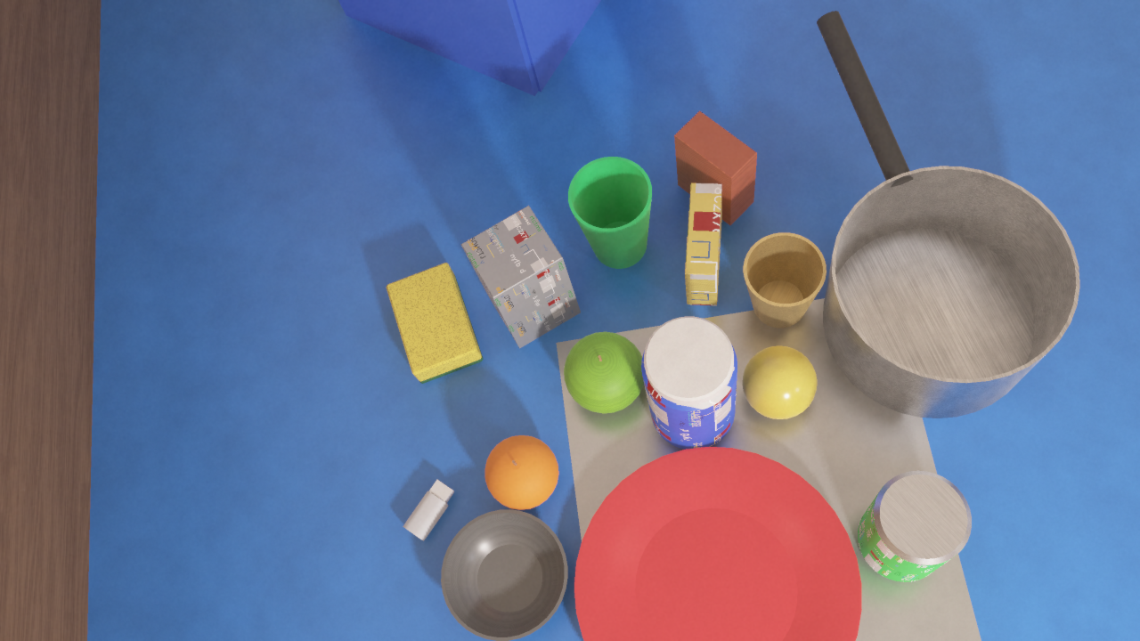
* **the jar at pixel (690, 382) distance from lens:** 32.3 in.
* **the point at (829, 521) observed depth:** 35.3 in.
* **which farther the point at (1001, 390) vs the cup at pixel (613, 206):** The cup at pixel (613, 206).
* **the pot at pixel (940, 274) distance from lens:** 38.7 in.
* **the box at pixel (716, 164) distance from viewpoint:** 37.5 in.
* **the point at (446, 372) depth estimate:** 39.9 in.
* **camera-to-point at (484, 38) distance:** 42.0 in.
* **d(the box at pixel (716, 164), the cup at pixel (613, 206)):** 4.8 in.
